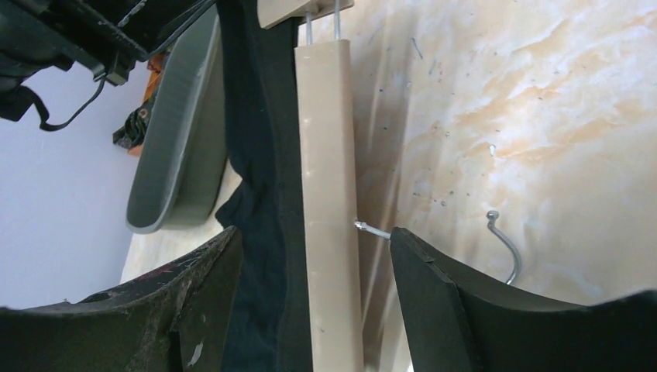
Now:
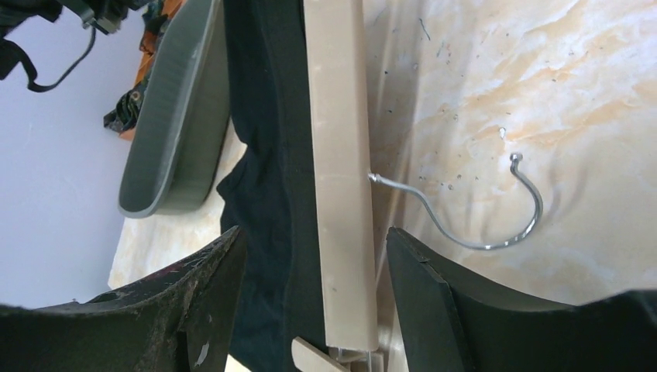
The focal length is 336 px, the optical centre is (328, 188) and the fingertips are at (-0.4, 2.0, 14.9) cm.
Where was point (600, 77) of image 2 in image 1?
[584, 96]
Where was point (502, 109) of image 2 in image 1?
[491, 127]
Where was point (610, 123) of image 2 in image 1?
[594, 141]
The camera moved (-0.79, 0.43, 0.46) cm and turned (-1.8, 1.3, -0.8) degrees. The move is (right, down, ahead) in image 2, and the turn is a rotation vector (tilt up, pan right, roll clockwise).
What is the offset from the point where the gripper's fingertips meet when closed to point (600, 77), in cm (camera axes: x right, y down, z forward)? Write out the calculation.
Same point in image 1: (584, 96)
Lens distortion: small
Without the rotation = (584, 96) rotated by (1.8, -1.3, 0.8) degrees = (576, 90)
Disparity in x = 576 − 600 = -24 px
Pixels from centre = 576 − 328 = 248 px
Depth = (focal length × move right − pixels from centre × move ahead) / disparity = (336 × (-0.79) − 248 × 0.46) / (-24) = (-265.44 − 114.08) / (-24) = -379.52 / (-24) = 15.8 cm
Right of the camera ≈ 13.0 cm
Down from the camera ≈ -5.3 cm
From the fingertips = (right, down, depth) − fingertips = (13.0, -5.3, 15.8) − (-0.4, 2.0, 14.9) = (13.4, -7.3, 0.9) cm
Between the fingers? no
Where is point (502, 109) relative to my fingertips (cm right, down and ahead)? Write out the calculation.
Same point in image 1: (491, 127)
Lens distortion: small
Without the rotation = (491, 127) rotated by (1.8, -1.3, 0.8) degrees = (484, 119)
Disparity in x = 484 − 502 = -18 px
Pixels from centre = 484 − 328 = 156 px
Depth = (focal length × move right − pixels from centre × move ahead) / disparity = (336 × (-0.79) − 156 × 0.46) / (-18) = (-265.44 − 71.76) / (-18) = -337.2 / (-18) = 18.7 cm
Right of the camera = (x − centre x) × depth / focal length = (502 − 328) × 18.7 / 336 = 9.7 cm
Down from the camera = (y − centre y) × depth / focal length = (109 − 188) × 18.7 / 336 = -4.4 cm
From the fingertips = (right, down, depth) − fingertips = (9.7, -4.4, 18.7) − (-0.4, 2.0, 14.9) = (10.1, -6.4, 3.8) cm
Between the fingers? no
